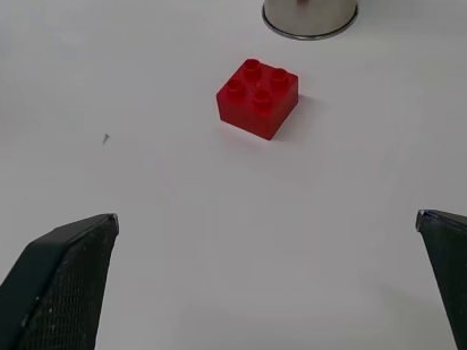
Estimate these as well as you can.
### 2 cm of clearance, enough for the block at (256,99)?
no

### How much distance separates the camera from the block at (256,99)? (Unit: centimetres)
I'd say 21.8 cm.

